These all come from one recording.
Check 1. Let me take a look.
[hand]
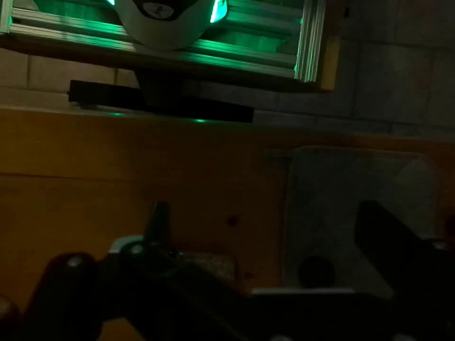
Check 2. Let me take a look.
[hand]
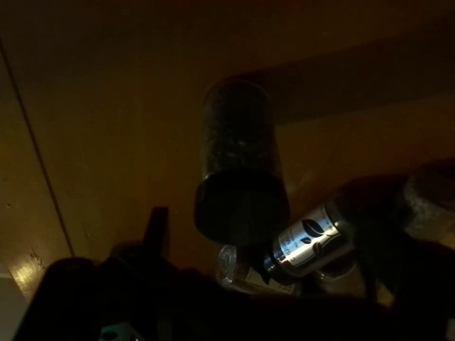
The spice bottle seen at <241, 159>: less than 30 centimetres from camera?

Yes

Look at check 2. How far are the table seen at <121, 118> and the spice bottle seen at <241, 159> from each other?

10.8 centimetres

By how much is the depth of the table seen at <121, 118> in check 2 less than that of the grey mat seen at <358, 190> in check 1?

23.4 centimetres

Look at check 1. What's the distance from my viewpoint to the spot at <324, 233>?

46.0 centimetres

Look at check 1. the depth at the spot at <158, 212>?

14.3 centimetres

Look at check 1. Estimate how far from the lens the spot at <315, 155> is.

45.8 centimetres

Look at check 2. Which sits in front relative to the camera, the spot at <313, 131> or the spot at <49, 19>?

The spot at <49, 19>

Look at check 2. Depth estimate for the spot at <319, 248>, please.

28.0 centimetres

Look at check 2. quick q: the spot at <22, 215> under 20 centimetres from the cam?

No

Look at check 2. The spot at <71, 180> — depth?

27.8 centimetres

